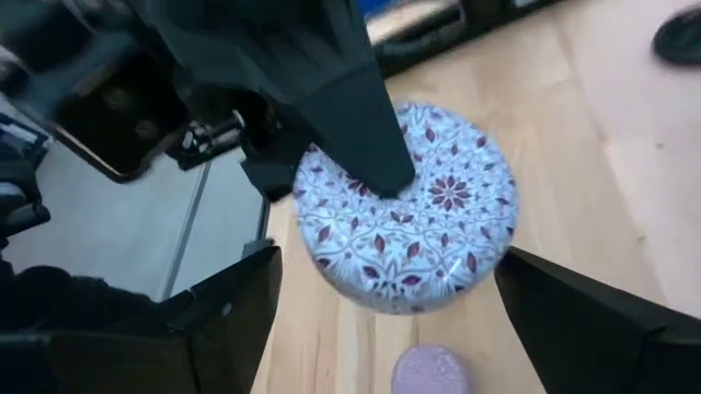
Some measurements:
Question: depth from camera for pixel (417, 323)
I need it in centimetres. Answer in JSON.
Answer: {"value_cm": 33.6}

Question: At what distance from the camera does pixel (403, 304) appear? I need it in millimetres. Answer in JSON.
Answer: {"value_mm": 89}

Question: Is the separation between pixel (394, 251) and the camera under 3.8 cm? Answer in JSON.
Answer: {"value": false}

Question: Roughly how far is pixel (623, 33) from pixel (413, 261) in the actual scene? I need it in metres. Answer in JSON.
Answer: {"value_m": 0.413}

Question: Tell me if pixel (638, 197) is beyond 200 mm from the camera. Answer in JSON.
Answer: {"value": true}

